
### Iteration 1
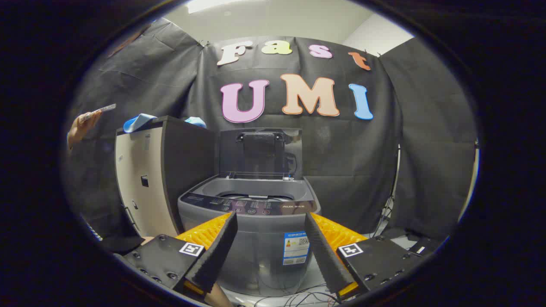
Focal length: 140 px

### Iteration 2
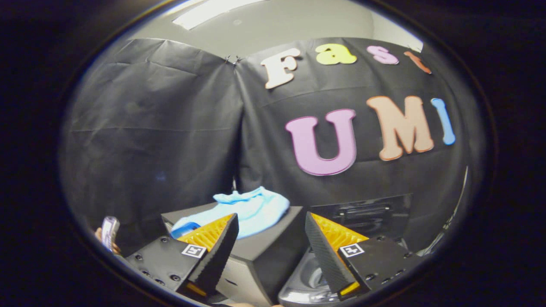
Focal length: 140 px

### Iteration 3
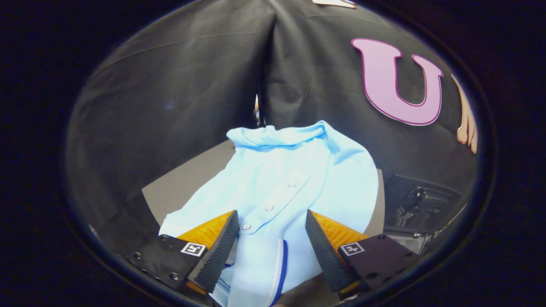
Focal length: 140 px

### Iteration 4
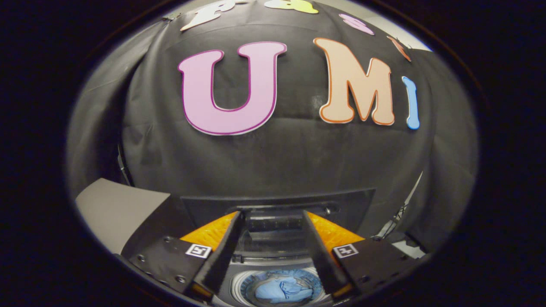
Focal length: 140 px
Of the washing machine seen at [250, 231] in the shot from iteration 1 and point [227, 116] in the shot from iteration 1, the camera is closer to the washing machine seen at [250, 231] in the shot from iteration 1.
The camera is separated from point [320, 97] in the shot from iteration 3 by 15.9 in.
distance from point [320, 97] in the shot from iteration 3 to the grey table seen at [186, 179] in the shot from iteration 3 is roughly 17.7 in
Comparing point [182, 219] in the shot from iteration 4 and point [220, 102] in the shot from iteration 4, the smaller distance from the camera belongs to point [182, 219] in the shot from iteration 4.
